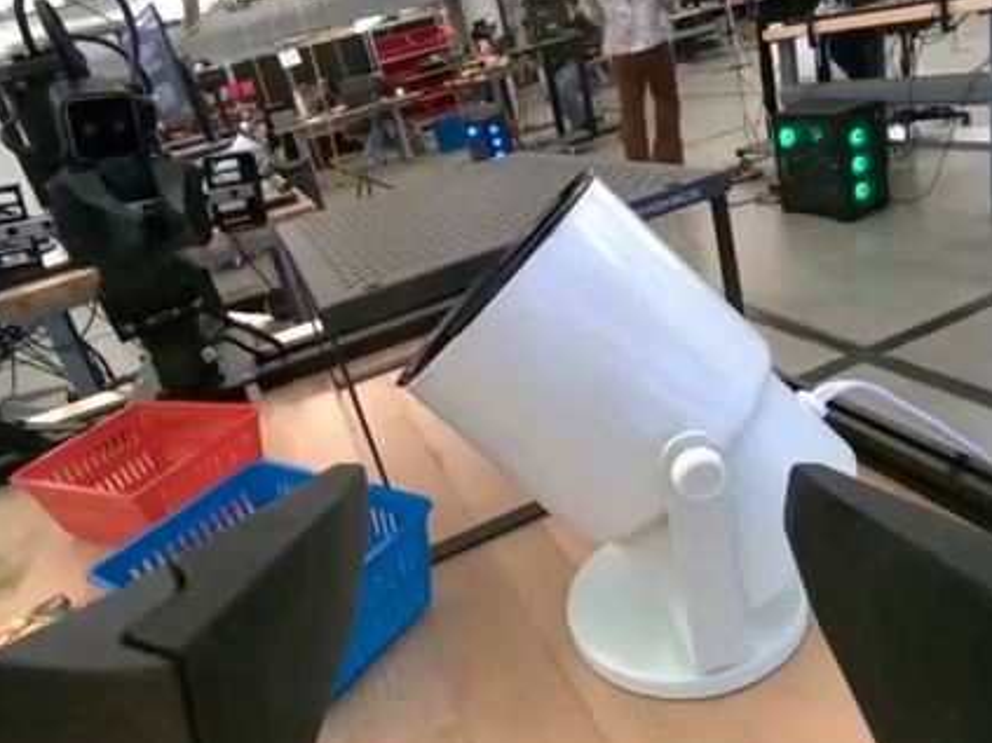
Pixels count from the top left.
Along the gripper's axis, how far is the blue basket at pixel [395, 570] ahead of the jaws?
Looks like 7.8 inches.
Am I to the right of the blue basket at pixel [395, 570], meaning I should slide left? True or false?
true
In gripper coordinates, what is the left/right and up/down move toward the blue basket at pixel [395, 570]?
Shift 2.6 inches left and 6.1 inches down.
